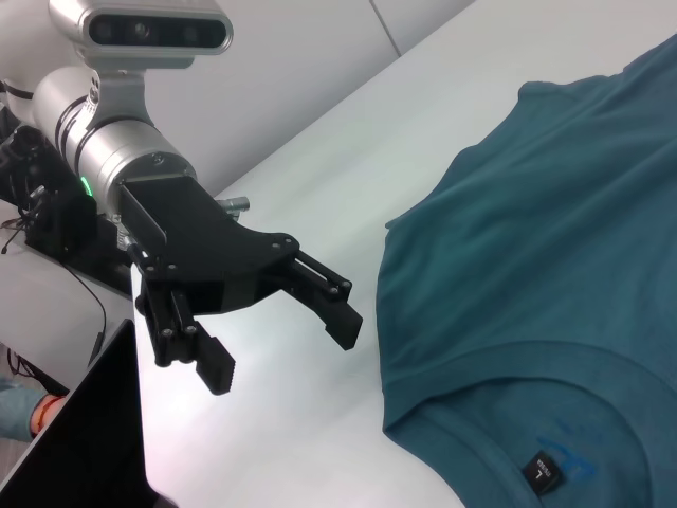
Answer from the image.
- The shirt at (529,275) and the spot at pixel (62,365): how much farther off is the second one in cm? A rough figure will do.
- approx. 143 centimeters
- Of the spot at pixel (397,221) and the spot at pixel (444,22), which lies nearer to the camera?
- the spot at pixel (397,221)
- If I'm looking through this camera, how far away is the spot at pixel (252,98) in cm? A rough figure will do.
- approx. 82 centimeters
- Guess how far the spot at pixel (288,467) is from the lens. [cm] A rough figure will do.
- approx. 39 centimeters
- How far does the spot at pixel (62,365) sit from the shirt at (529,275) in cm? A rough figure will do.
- approx. 172 centimeters
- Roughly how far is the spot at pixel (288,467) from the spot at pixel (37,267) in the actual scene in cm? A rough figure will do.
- approx. 155 centimeters
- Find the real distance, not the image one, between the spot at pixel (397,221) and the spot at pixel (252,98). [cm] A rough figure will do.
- approx. 39 centimeters
